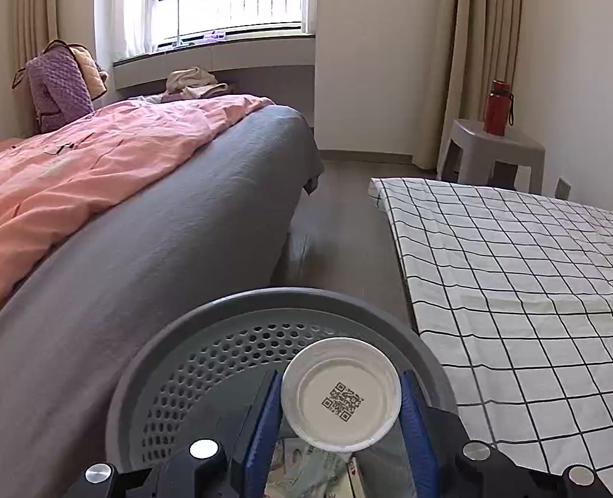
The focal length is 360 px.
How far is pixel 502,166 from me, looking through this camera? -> ~1.145 metres.
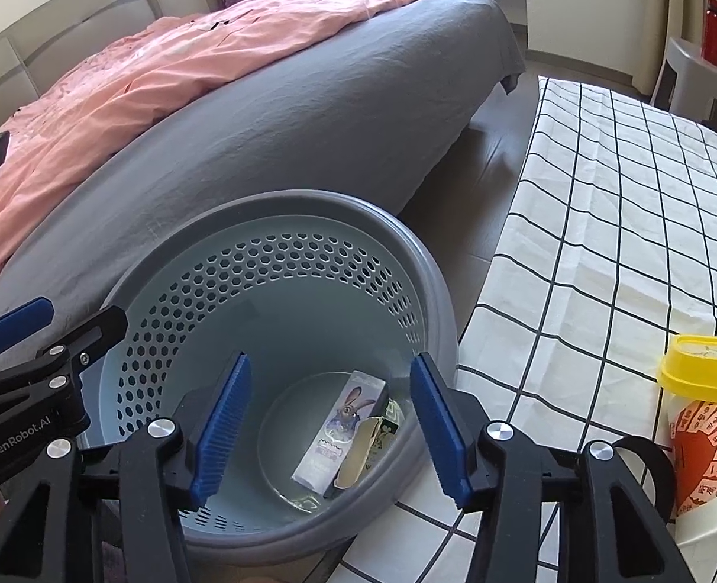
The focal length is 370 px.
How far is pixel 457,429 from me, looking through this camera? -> ~0.083 metres.
